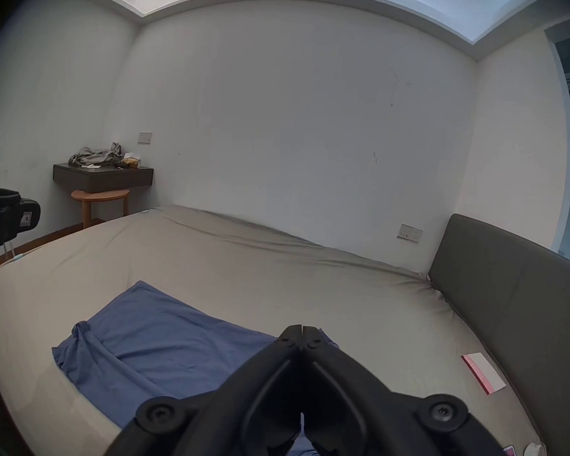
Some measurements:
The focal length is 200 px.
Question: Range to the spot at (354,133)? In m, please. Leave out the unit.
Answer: 1.154

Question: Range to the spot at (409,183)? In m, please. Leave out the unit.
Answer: 1.151

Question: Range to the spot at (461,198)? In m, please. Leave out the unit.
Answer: 1.057

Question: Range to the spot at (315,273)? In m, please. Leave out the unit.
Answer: 0.918

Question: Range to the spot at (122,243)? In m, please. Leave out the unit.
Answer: 0.728

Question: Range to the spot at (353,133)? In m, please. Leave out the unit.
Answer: 1.157

